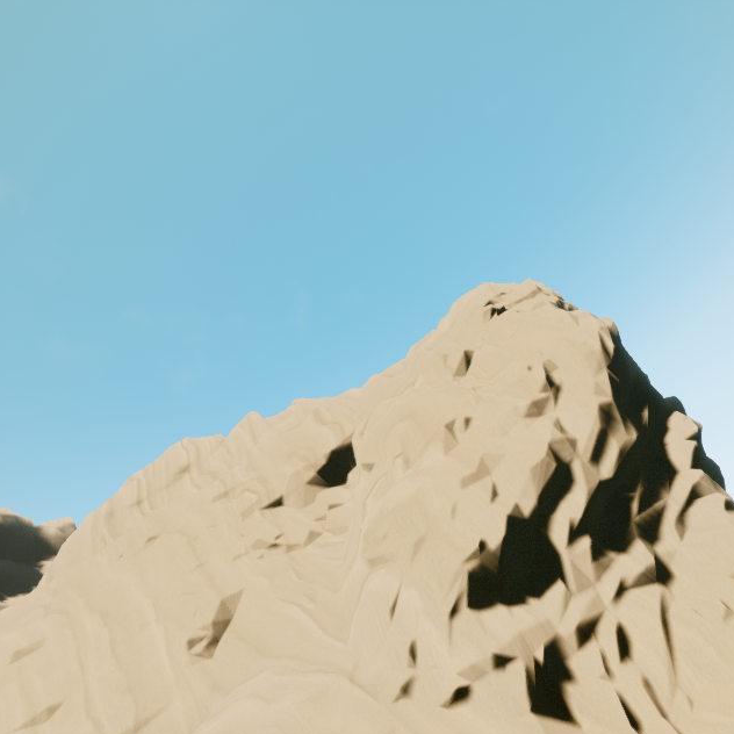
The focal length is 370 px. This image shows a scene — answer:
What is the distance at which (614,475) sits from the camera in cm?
1111

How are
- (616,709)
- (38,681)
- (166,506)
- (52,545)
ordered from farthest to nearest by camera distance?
(52,545) > (166,506) > (38,681) > (616,709)

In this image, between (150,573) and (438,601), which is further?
(150,573)

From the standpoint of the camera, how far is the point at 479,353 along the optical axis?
15.8 meters

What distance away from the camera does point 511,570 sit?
10.1m

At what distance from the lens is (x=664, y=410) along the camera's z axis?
42.9 ft

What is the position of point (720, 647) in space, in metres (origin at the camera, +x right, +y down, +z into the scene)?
(8.37, 6.66, 8.72)

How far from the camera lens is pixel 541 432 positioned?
1142cm

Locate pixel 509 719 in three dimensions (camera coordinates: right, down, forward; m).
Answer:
(3.01, 7.48, 7.80)

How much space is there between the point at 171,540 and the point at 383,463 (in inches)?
458

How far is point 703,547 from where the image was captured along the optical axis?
10.2 metres

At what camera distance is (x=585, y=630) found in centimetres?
925

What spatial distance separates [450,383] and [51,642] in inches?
672

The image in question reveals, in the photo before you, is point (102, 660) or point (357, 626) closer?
point (357, 626)

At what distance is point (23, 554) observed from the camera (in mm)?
71014

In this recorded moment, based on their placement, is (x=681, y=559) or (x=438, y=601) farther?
(x=681, y=559)

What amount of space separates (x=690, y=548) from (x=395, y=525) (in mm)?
8227

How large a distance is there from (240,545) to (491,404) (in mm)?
12566

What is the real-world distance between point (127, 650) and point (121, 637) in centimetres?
64

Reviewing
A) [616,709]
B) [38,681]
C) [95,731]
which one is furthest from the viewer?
[38,681]

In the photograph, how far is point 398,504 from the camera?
1149cm

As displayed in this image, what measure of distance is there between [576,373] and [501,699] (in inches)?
374

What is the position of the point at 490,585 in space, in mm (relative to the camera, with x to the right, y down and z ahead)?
(3251, 5776, 9712)
